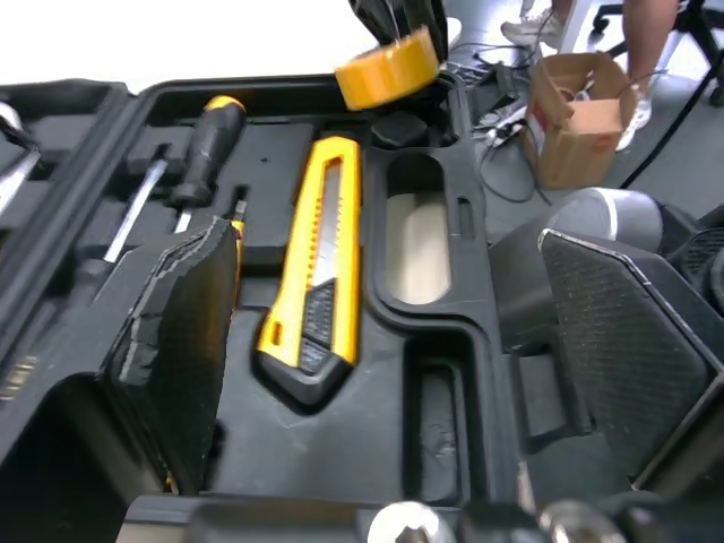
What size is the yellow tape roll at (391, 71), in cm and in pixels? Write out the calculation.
Actual size: about 4.8 cm
Edges: (343, 94), (434, 52)
Size in pixels = sqrt((434 - 343)^2 + (94 - 52)^2) = 100 px
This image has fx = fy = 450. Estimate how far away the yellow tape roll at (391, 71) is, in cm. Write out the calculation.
Depth = focal length * actual size / size in pixels = 450 * 4.8 / 100 = 21.6 cm
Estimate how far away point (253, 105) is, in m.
0.27
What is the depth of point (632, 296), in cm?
7.0
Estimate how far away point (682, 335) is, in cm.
6.1
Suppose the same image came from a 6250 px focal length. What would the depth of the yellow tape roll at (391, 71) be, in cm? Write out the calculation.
Depth = focal length * actual size / size in pixels = 6250 * 4.8 / 100 = 300.0 cm
